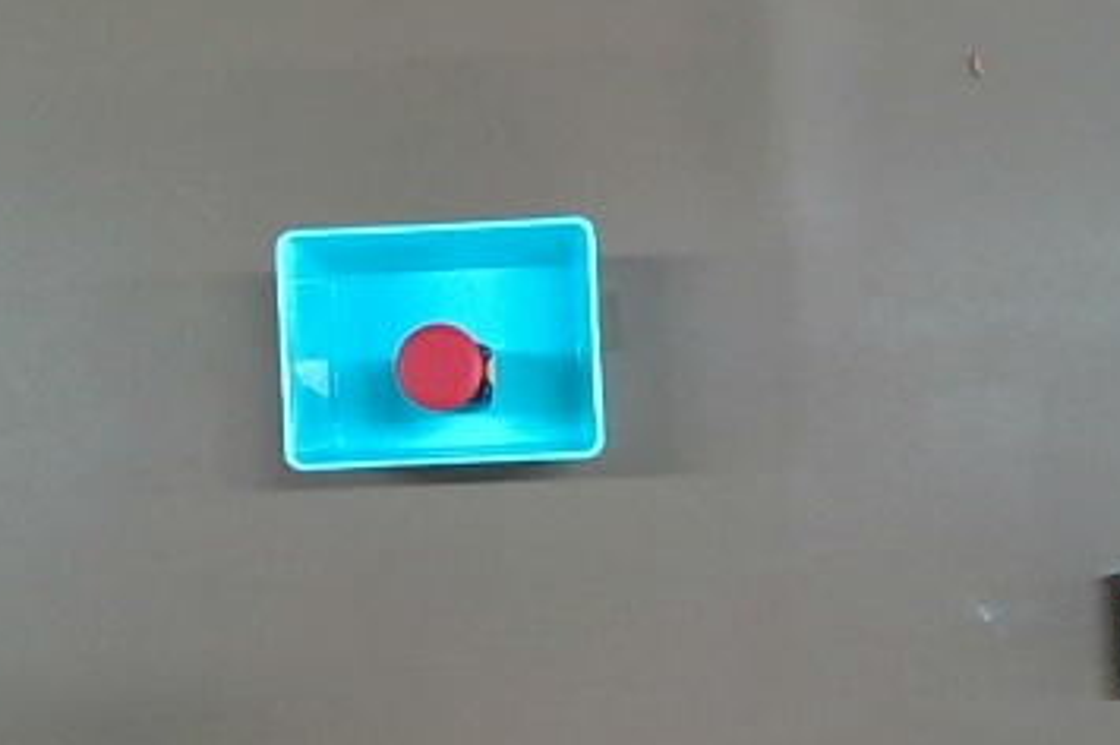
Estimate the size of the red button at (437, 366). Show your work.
Real size: about 3.9 cm
Endpoints: (395, 366), (484, 366)
Size in pixels = 484 - 395 = 89 px
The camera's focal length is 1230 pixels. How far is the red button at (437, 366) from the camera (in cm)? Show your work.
Distance = focal length * real size / size in pixels = 1230 * 3.9 / 89 = 53.9 cm
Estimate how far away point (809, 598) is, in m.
0.615
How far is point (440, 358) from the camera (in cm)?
53.9
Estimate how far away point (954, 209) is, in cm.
61.2
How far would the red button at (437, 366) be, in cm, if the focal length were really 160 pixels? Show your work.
Distance = focal length * real size / size in pixels = 160 * 3.9 / 89 = 7.0 cm
